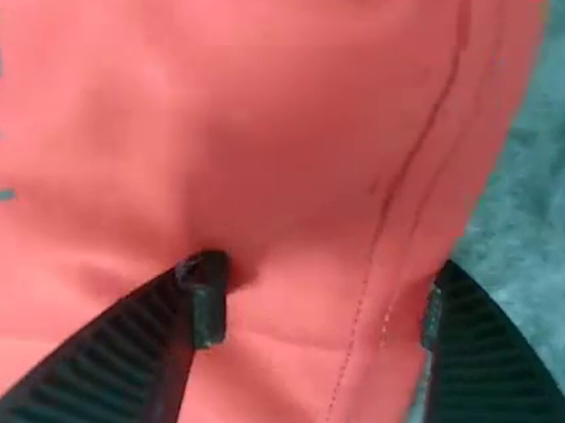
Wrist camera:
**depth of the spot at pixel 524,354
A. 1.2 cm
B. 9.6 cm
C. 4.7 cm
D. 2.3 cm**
B. 9.6 cm

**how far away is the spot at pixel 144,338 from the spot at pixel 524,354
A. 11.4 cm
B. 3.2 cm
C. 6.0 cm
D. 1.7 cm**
C. 6.0 cm

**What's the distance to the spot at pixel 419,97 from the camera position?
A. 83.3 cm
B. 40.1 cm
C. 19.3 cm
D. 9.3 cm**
D. 9.3 cm

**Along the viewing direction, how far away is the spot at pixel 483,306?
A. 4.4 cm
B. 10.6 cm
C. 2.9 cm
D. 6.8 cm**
B. 10.6 cm

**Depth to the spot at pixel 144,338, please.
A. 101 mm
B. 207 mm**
A. 101 mm

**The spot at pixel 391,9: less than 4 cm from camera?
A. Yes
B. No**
B. No

